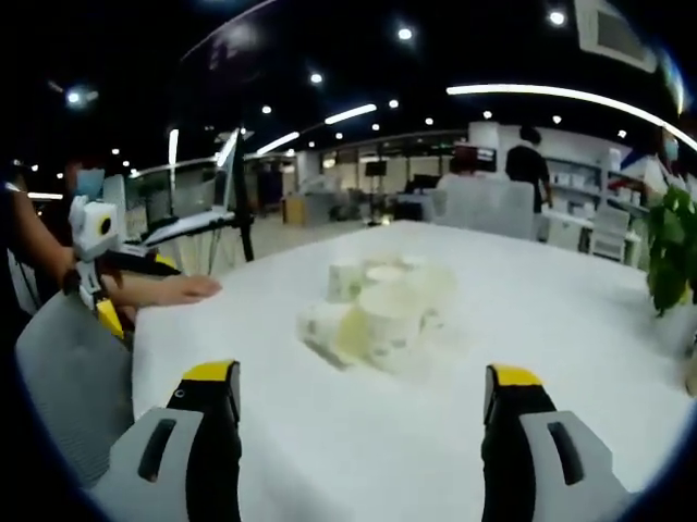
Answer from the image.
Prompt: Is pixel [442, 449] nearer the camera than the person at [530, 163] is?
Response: Yes.

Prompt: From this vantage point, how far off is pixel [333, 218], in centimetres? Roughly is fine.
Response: 559

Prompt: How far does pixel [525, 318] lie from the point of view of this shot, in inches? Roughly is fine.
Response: 12

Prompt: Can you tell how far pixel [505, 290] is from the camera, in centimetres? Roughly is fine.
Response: 40

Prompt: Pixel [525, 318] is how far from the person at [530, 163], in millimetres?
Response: 1987

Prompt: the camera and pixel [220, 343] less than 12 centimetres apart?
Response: No.

